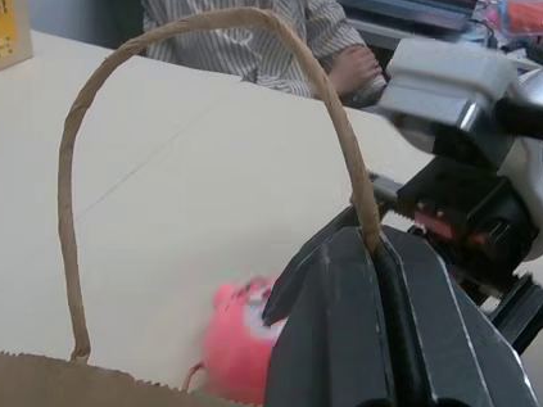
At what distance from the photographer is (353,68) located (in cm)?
106.0

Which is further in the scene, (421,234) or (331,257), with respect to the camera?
(421,234)

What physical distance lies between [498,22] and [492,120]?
1.11 meters

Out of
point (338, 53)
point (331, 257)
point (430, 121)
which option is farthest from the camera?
point (338, 53)

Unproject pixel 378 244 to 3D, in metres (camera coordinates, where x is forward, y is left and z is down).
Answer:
(0.084, -0.017, 0.007)

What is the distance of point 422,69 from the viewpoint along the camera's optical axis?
173mm

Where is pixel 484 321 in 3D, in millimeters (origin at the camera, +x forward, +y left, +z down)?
(66, -28, 16)

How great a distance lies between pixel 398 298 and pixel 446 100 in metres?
0.12

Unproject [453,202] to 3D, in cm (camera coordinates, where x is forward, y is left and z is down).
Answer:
(20.1, -7.3, -0.1)

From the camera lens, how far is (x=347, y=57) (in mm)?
1072

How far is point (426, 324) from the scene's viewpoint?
64 mm

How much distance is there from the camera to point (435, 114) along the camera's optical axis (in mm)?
167

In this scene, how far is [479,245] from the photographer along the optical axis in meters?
0.20

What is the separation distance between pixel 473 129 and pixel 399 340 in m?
0.12

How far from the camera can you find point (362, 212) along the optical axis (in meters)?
0.09

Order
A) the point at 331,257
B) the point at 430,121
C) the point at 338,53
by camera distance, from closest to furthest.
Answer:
the point at 331,257 < the point at 430,121 < the point at 338,53

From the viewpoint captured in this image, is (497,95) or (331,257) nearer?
(331,257)

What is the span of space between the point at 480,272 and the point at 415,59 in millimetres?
96

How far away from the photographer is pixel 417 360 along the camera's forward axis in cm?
6.1

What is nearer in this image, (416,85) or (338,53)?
(416,85)

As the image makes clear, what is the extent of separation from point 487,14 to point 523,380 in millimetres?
1284

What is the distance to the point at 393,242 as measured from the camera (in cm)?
8.3

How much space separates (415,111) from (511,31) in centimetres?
109.4
